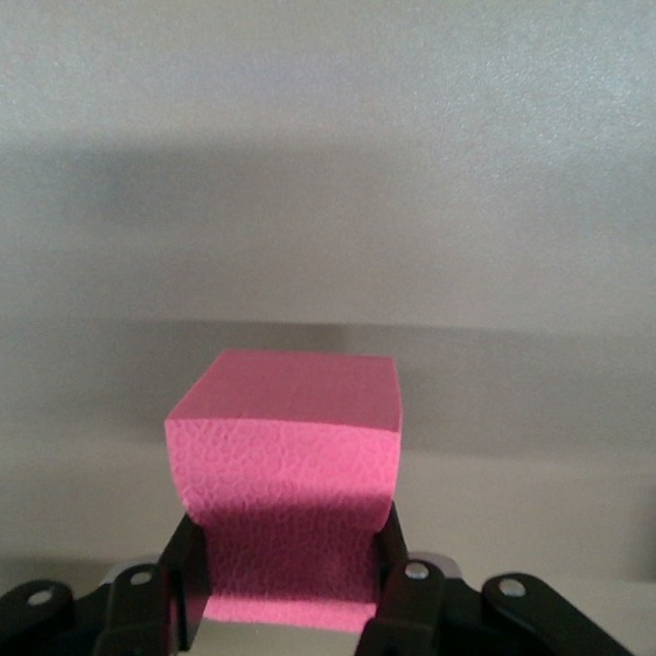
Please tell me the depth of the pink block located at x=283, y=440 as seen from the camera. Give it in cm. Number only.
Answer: 12.5
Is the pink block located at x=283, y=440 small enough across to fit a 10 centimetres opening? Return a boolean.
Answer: True
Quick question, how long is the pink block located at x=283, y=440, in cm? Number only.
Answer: 7.6
